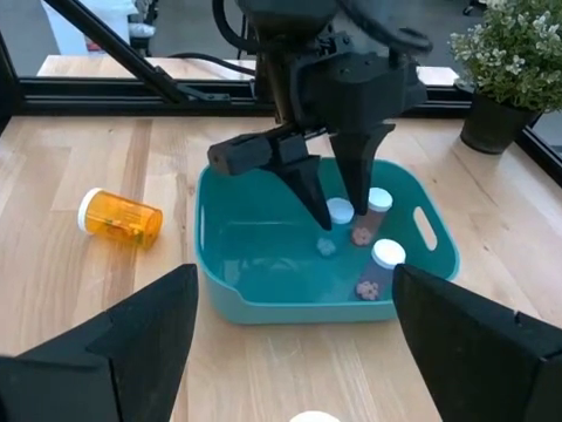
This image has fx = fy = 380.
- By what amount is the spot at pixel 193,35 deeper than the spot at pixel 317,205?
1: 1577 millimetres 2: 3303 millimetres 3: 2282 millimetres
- 3
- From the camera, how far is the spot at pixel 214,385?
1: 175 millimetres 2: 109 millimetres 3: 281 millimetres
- 3
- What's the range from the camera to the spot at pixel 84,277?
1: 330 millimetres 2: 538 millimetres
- 1
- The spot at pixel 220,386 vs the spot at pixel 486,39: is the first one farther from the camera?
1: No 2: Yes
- 1
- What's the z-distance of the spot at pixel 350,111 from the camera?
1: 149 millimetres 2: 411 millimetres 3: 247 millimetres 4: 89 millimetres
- 3
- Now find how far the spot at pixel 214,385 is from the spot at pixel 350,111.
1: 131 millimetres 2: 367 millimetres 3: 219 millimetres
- 3
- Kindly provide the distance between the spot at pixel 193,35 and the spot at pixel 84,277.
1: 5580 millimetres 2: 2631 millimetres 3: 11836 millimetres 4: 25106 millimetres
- 2
